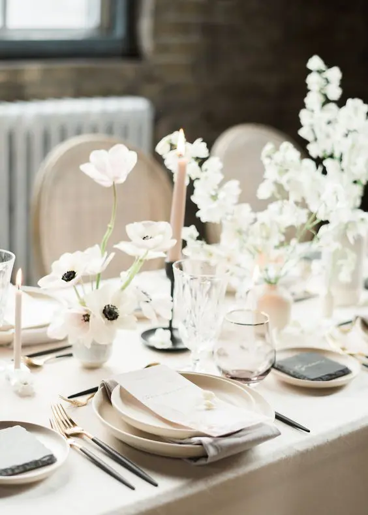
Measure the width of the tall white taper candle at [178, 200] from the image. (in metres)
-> 0.021 metres.
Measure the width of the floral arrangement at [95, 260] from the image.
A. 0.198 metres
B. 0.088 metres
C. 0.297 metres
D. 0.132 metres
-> A
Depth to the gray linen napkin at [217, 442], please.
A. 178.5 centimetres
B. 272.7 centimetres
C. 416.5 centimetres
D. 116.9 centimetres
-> A
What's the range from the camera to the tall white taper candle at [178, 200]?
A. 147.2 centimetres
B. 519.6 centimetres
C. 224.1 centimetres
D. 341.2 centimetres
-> C
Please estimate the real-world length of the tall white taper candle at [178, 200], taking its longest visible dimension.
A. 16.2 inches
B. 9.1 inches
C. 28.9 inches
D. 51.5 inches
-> B
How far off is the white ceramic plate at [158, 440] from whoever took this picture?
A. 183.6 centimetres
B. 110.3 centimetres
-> A
